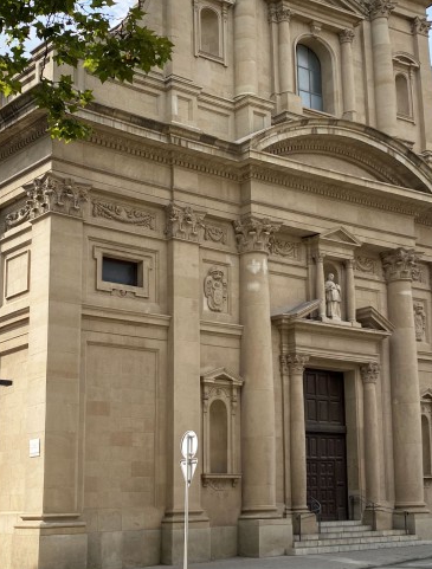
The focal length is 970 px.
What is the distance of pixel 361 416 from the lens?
1058 inches

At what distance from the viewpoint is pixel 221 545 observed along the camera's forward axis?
2310 cm

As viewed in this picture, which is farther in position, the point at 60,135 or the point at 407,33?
the point at 407,33

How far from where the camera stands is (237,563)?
21.8 metres

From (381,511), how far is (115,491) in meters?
8.33

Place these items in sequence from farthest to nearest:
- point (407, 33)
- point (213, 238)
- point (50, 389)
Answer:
point (407, 33), point (213, 238), point (50, 389)

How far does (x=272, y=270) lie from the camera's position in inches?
1005

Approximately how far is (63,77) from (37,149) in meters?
10.3

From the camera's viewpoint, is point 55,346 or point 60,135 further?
point 55,346

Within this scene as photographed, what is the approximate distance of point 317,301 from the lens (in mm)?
25839

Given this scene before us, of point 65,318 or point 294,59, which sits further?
point 294,59

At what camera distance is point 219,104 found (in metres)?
25.5

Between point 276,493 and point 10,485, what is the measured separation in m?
6.53

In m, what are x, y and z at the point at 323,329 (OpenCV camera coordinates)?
(2.83, 1.18, 25.77)

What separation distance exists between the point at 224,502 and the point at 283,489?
1891mm

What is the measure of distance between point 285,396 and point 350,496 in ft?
12.1

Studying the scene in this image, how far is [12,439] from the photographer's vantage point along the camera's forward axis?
21955 millimetres

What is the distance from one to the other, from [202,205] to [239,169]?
1.50 meters

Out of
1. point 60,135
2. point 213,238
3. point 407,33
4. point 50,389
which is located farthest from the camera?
point 407,33

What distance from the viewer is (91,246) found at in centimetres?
2209

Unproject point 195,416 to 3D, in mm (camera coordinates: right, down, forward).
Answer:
(-478, 3112, 22973)

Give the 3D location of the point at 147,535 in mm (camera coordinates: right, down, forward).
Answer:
(-1535, 5583, 21837)

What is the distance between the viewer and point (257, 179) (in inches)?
982
